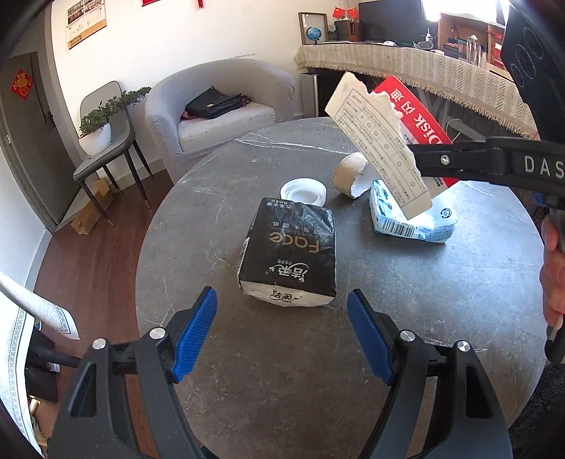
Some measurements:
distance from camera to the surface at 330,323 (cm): 11.9
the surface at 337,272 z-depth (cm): 14.3
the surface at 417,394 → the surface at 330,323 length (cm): 7.9
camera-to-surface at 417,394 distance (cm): 4.1
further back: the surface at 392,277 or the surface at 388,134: surface at 392,277
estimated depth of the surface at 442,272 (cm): 12.8
